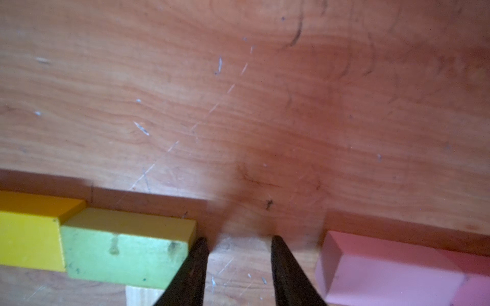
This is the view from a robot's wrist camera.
Are my fingertips within 160mm of the light pink block located at (384, 275)? Write 1 for yes and 0 for no.
1

Give the horizontal offset in the image from the fingertips to the green block located at (125, 253).
left: 56mm

Say the depth of the green block located at (125, 253).
roughly 83mm

